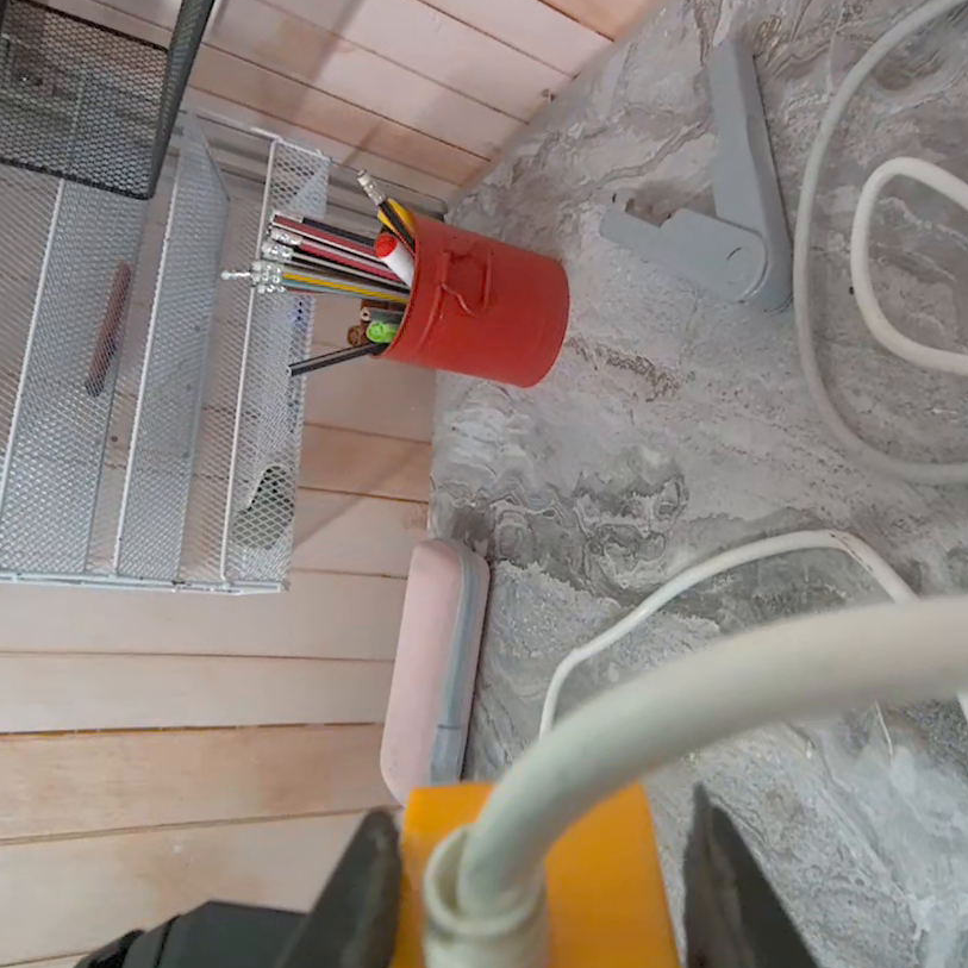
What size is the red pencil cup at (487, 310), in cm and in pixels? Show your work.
True size ≈ 10.9 cm
Edges: (411, 289), (565, 332)
Apparent size = √((565 − 411)² + (332 − 289)²) = 160 px
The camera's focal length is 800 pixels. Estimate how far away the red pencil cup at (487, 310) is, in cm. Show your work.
Depth = focal length × true size ÷ apparent size = 800 × 10.9 ÷ 160 = 54.5 cm
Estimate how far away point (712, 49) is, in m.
0.464
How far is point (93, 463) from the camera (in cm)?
57.5
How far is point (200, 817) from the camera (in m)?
0.615
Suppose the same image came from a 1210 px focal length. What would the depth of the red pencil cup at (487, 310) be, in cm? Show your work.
Depth = focal length × true size ÷ apparent size = 1210 × 10.9 ÷ 160 = 82.4 cm
